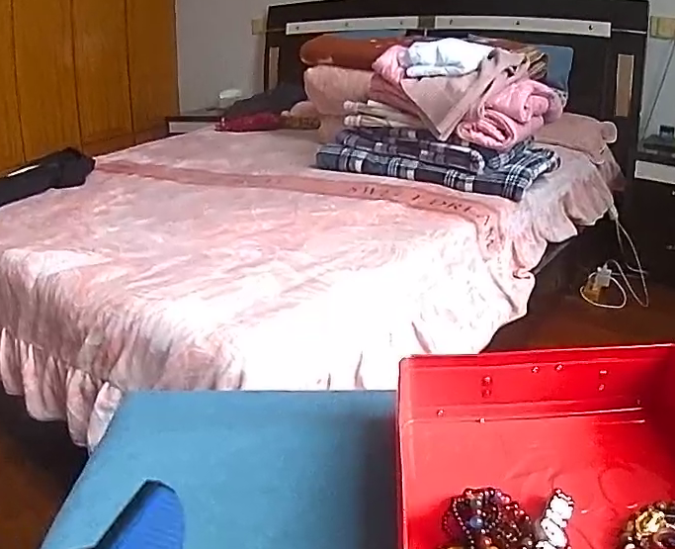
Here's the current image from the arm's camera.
From the camera's point of view, is point 604,239 or point 310,20 farther away?
Point 310,20.

I need the actual distance from point 310,20 to point 624,492, not the on-screen one. No need to be exact.
3.0 m.

depth from camera for point 140,111
No need to be exact.
3.6 m.

